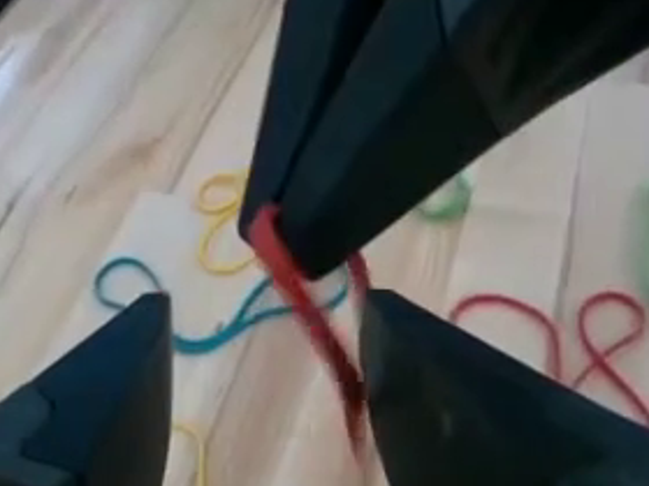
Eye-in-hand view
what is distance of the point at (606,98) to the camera 397 millimeters, roughly.
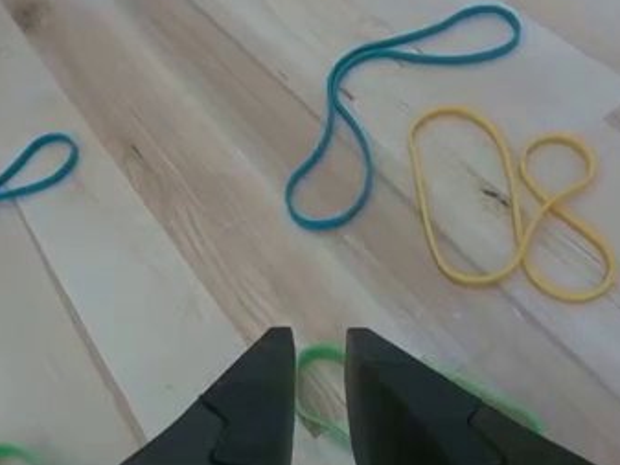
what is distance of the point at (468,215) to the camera 217 millimeters, roughly.
